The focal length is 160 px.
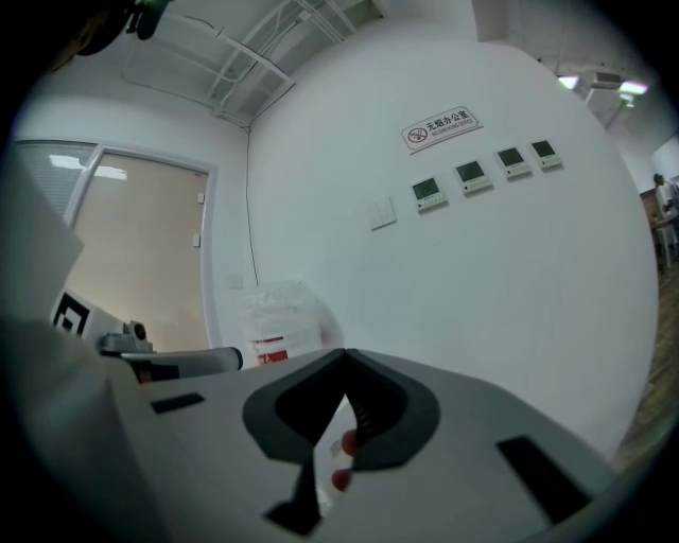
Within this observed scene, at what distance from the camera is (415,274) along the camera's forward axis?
42.7 cm

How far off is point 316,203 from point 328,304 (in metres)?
0.421

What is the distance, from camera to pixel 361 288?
0.524 meters

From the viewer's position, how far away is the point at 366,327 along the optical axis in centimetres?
51.0

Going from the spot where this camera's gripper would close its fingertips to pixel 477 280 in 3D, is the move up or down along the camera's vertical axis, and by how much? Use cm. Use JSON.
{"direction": "up", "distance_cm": 2.7}

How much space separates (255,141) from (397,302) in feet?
5.630

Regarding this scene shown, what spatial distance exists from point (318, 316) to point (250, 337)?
0.270m

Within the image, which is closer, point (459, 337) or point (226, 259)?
point (459, 337)

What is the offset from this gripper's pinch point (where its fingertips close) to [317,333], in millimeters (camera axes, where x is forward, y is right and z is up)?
(428, -82, -169)

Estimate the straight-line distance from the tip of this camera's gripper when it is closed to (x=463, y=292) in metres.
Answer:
0.402

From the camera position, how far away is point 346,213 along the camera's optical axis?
0.557 metres

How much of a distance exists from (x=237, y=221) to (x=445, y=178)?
1278mm

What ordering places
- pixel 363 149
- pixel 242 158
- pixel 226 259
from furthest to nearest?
pixel 242 158
pixel 226 259
pixel 363 149

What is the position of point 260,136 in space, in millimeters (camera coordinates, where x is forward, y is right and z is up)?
(1058, -719, 1166)

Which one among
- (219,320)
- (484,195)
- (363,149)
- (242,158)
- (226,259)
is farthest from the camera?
(242,158)

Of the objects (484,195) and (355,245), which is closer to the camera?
(484,195)

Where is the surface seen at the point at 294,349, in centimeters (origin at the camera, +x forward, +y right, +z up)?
(43.9, -14.6, -23.8)

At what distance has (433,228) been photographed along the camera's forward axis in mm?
399

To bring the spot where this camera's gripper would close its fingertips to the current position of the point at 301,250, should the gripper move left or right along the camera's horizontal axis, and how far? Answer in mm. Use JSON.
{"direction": "left", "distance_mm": 174}

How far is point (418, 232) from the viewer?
0.422 meters

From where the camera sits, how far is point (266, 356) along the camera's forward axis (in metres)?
0.416

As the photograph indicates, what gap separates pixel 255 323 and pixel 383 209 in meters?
0.524

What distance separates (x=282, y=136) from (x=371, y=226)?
956 millimetres

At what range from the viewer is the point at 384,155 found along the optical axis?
18.55 inches

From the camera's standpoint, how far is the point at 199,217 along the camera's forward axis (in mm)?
874

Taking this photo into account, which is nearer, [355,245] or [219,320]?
[355,245]

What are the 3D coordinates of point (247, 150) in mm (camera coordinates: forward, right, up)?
(1194, -921, 1161)
